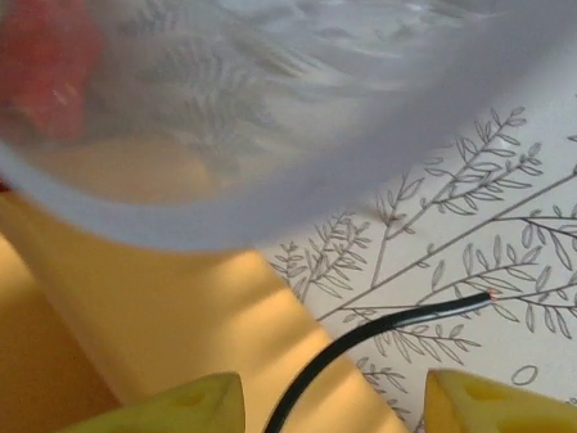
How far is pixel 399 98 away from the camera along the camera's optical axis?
0.378 ft

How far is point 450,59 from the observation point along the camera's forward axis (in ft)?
0.342

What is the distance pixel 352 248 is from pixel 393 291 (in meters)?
0.016

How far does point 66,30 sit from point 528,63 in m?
0.159

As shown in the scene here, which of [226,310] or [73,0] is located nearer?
[226,310]

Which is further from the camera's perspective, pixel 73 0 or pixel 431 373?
pixel 73 0

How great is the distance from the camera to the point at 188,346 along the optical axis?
0.122 m

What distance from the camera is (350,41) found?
11.9 centimetres

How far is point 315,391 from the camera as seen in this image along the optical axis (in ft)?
0.442

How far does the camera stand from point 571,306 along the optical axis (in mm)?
104

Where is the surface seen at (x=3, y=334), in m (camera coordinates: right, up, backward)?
(-0.119, -0.049, -0.219)

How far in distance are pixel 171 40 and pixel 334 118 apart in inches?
2.57

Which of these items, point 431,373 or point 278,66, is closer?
point 431,373

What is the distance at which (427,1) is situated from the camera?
0.102 metres

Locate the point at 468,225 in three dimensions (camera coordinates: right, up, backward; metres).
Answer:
(0.042, -0.002, -0.114)

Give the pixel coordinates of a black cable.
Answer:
[325,360]

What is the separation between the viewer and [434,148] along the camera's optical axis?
11.3 cm
